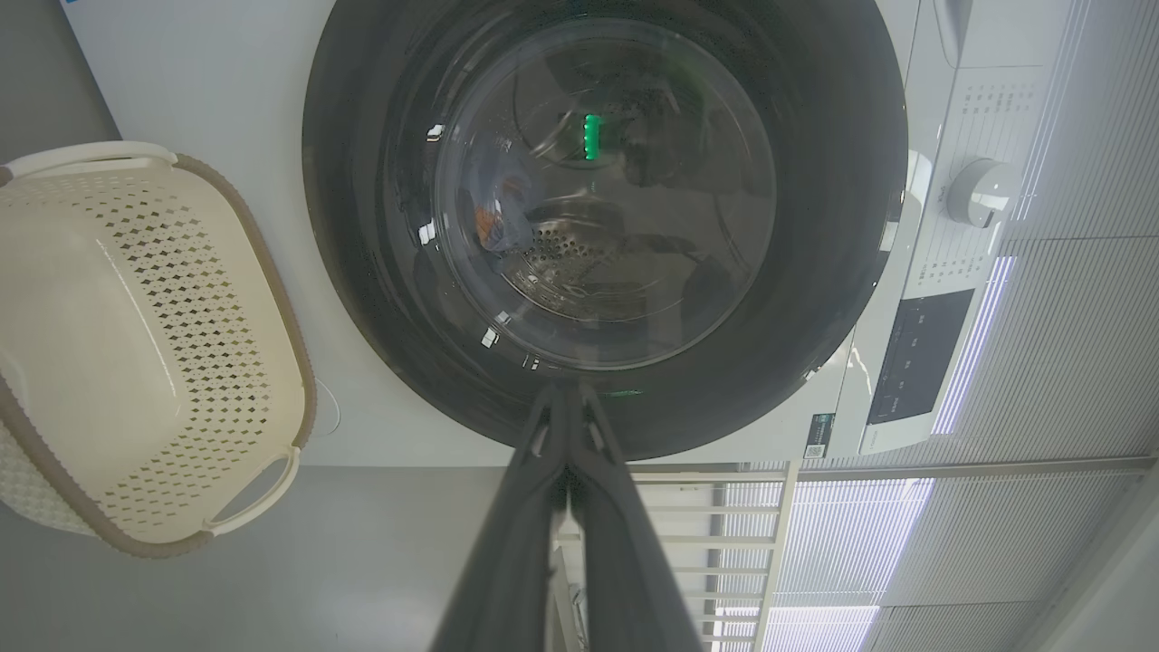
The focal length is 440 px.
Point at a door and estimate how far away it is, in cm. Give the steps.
Position in the image: (815, 225)
Edge pixels: (318, 230), (882, 230)
Size in pixels = 882 − 318 = 564 px
True size ≈ 46.3 cm
Depth = focal length × true size / size in pixels = 440 × 46.3 / 564 = 36.1 cm
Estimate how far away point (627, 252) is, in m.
0.408
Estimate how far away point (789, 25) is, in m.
0.297
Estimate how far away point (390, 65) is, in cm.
32.1
